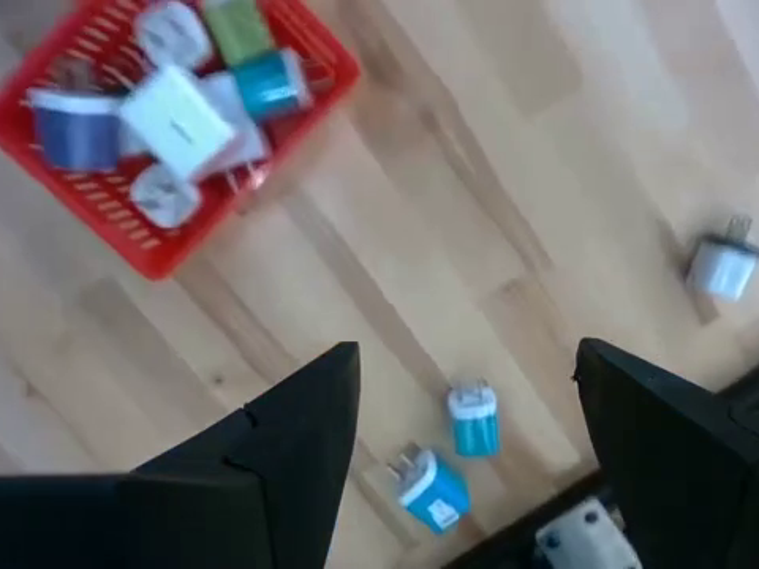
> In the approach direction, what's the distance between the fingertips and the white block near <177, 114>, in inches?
6.6 in from the fingertips.
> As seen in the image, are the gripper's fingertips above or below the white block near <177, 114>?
The gripper's fingertips appear below the white block near <177, 114> in the image.
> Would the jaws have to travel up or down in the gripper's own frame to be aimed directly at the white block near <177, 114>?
To aim directly at the white block near <177, 114>, the end effector must shift, in its own frame, up.
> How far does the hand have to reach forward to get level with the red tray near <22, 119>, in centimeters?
The red tray near <22, 119> is 16.7 cm ahead.
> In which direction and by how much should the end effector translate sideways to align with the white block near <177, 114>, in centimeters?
Roughly 13.6 cm to the left for the white block near <177, 114>.
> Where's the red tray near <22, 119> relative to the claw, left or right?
Left.
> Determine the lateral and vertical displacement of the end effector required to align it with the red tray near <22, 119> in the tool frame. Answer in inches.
The sideways and vertical offset from the gripper's axis to the red tray near <22, 119> is 8.4 in to the left and 1.7 in up.
